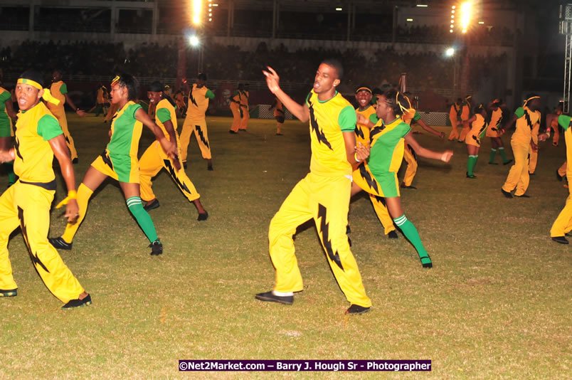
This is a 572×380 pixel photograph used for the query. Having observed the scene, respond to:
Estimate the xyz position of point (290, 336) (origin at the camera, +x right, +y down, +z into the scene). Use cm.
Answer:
(3, 108, 474)

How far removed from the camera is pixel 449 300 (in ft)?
18.8

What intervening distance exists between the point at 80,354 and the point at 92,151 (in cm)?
1316

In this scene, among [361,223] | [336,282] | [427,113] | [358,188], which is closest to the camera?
[336,282]

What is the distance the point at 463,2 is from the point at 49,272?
34.0 meters

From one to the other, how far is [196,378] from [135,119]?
3.46 m

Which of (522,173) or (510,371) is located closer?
(510,371)

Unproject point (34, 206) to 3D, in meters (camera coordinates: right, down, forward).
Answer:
(-1.93, 0.13, 4.95)

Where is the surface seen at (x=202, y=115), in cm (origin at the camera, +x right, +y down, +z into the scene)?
(-179, -159, 1380)

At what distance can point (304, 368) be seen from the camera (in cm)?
421

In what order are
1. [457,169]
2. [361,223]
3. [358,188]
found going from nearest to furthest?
[358,188] < [361,223] < [457,169]

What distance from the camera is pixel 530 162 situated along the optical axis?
15102 mm

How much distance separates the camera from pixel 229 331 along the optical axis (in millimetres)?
4816

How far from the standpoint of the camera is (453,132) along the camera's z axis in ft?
86.7

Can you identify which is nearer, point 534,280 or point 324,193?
point 324,193

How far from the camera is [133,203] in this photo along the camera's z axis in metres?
6.88

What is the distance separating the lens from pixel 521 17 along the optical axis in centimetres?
4862

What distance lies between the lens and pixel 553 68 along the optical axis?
46594mm

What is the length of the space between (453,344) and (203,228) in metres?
4.57

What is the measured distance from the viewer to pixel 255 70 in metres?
44.7

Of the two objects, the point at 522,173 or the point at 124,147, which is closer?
the point at 124,147

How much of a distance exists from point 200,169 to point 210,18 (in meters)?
23.2

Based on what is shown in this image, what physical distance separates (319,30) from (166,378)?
49.1m
